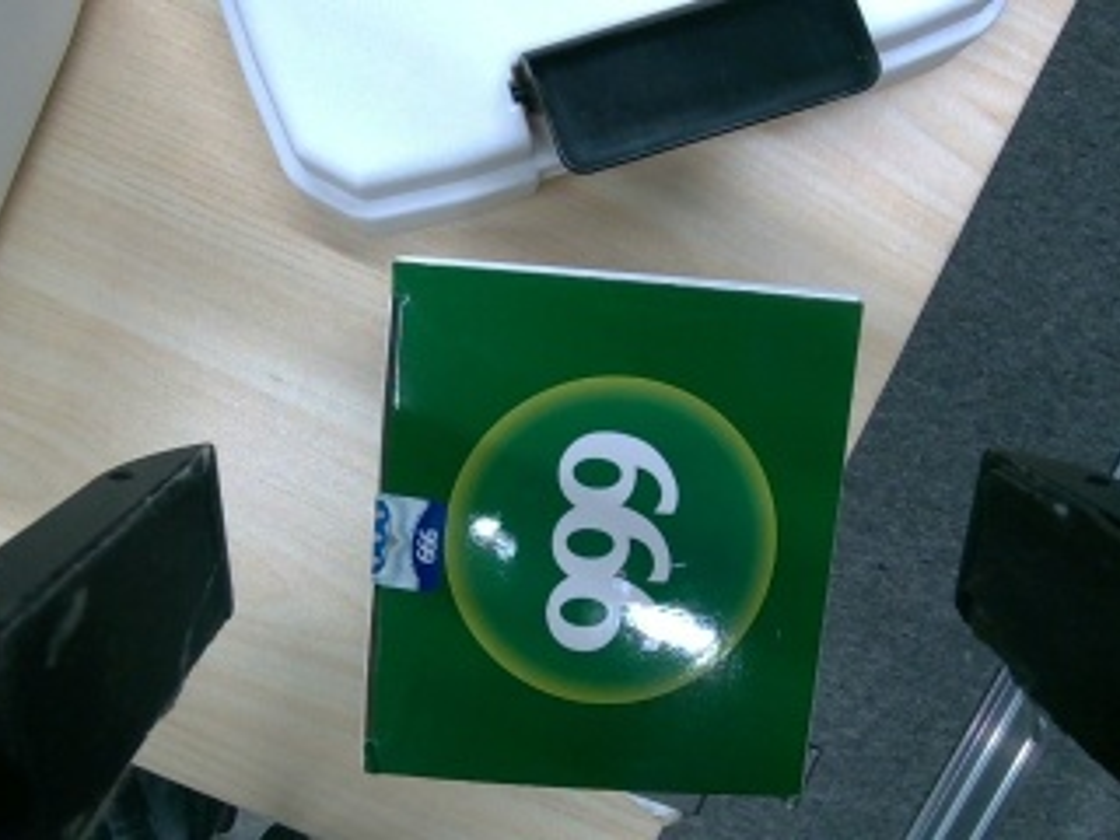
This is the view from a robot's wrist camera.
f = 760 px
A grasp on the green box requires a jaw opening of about 2.9 inches.
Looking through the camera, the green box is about 4.7 inches away.
